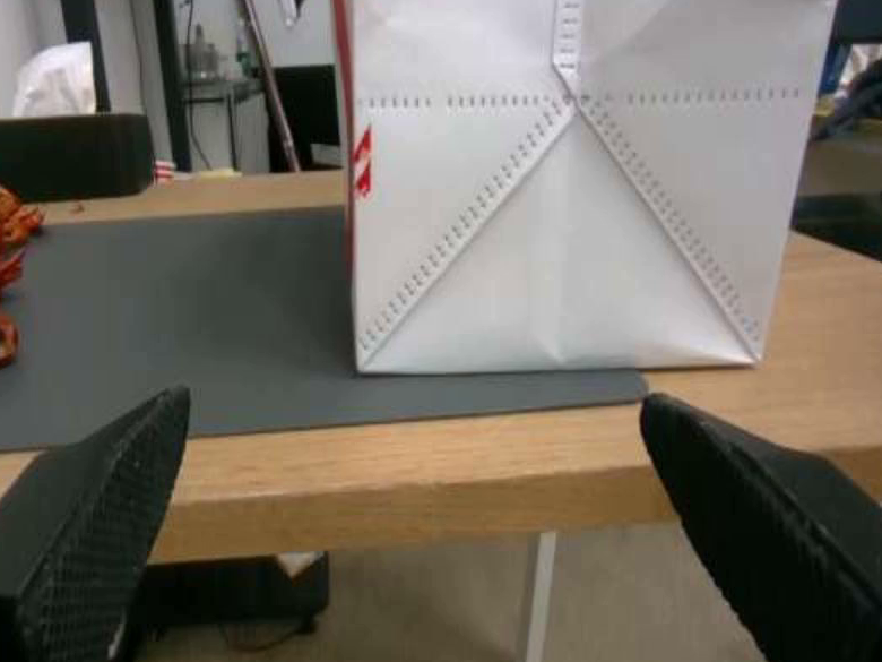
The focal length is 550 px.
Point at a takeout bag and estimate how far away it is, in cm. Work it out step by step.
Location: (577, 145)
Endpoints: (347, 172), (798, 172)
Apparent size = 798 - 347 = 451 px
Actual size ≈ 20.0 cm
Distance = focal length × actual size / apparent size = 550 × 20.0 / 451 = 24.4 cm
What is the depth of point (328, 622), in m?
1.333
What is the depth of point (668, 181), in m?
0.248
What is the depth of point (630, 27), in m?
0.229
